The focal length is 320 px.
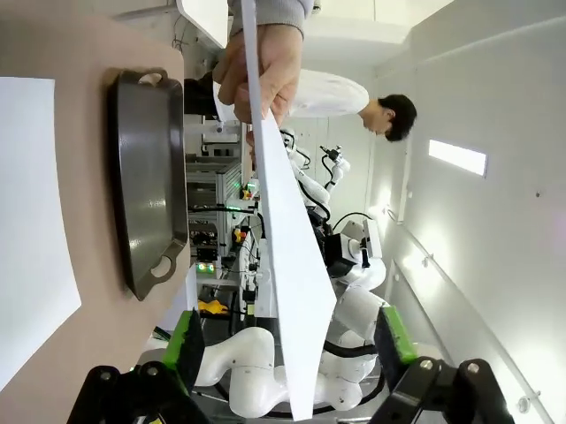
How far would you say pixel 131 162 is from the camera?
505 millimetres

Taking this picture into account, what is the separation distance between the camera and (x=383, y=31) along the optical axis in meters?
3.827

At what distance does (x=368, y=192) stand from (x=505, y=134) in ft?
10.735

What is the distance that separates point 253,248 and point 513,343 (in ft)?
7.658

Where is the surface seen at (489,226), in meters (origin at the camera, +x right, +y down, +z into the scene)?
(1.710, 0.004, 2.337)

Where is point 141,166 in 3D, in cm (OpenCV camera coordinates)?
(-27.3, -11.1, 54.6)

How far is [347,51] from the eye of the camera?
4.366m

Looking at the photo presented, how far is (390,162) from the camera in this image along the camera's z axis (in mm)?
4662

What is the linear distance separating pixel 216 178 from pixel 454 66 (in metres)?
2.691

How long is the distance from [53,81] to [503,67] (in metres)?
2.894

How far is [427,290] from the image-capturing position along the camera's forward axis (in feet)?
11.111

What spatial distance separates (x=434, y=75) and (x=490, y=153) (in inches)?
56.68

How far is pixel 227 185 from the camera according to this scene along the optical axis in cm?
215.6

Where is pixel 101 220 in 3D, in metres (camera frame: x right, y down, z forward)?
(-0.283, -0.009, 0.428)

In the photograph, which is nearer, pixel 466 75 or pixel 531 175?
pixel 531 175

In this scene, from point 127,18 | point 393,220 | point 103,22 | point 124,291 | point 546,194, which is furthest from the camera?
point 393,220

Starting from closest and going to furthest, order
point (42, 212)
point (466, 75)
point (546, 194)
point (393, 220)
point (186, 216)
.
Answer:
1. point (42, 212)
2. point (186, 216)
3. point (546, 194)
4. point (466, 75)
5. point (393, 220)

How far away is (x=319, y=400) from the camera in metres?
0.917

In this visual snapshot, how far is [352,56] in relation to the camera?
452.0 centimetres

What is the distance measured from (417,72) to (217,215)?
3224 mm

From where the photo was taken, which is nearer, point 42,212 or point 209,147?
point 42,212

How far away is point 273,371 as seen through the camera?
2.647 feet

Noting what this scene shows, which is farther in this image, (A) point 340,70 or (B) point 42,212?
(A) point 340,70
